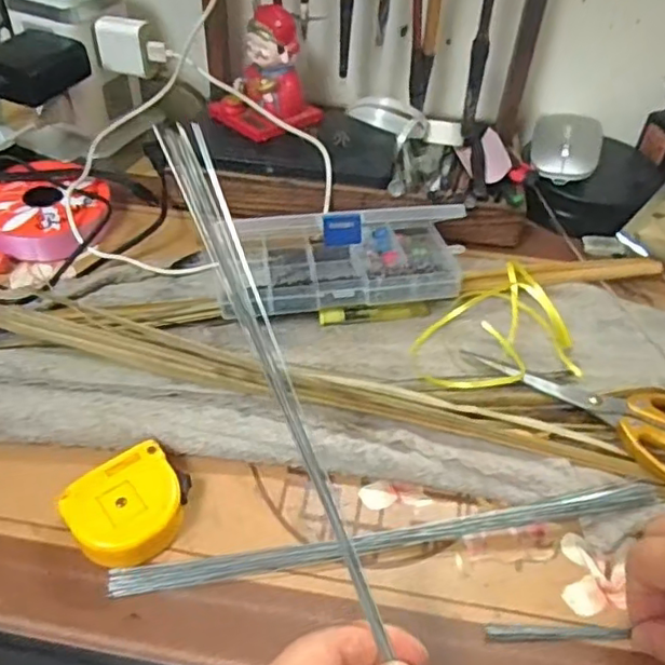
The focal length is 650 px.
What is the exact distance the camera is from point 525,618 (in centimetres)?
33.3

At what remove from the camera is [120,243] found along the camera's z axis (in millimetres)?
516

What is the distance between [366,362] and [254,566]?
0.524 ft

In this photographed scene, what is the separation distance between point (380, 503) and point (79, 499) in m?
0.165

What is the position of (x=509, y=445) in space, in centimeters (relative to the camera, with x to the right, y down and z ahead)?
(10.5, 6.7, 39.0)

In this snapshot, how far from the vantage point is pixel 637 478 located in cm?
37.6

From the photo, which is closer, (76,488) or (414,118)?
(76,488)

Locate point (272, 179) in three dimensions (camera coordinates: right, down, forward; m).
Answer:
(-0.049, -0.124, 0.529)

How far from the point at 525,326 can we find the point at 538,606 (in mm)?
202

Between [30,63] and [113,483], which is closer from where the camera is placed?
[113,483]

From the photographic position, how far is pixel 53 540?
348 millimetres

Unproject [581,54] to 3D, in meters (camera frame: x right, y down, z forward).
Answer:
(0.217, -0.242, 0.570)

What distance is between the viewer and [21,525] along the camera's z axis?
0.356 metres

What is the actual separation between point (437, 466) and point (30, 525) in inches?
9.00

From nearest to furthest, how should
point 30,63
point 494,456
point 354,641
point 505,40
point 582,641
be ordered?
1. point 354,641
2. point 582,641
3. point 494,456
4. point 30,63
5. point 505,40

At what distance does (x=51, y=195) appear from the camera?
0.511 metres

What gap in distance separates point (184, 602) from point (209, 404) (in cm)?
11.2

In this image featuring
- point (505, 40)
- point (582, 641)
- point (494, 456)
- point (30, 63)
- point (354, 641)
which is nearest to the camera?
point (354, 641)

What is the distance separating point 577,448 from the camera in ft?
1.278

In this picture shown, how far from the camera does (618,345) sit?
466mm

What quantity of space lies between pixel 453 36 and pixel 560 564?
1.450 feet

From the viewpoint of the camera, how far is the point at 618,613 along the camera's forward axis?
13.38 inches

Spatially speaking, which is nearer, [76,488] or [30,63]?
[76,488]
